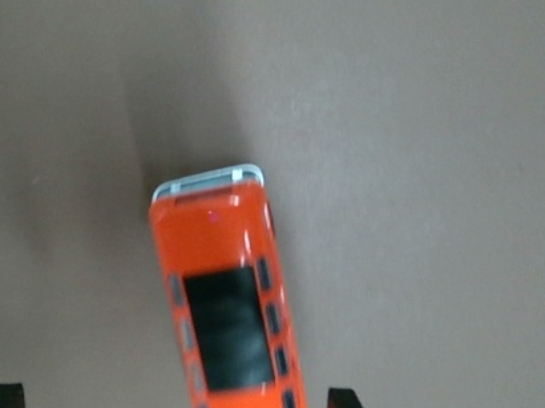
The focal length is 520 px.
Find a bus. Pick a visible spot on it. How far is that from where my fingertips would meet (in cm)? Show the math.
Where the fingertips would meet: pixel (180, 400), depth ≈ 16.4 cm
Bus: pixel (229, 324), depth ≈ 19.1 cm
Ahead = object depth - fingertip depth = 19.1 - 16.4 = 2.7 cm
Right of the fingertips ≈ 1.6 cm
Down from the fingertips ≈ -1.8 cm
Distance = √(ahead² + right² + down²) = √(2.7² + 1.6² + (-1.8)²) = 3.6 cm
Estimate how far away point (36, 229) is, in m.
0.247
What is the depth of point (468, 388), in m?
0.254
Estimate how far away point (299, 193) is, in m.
0.241
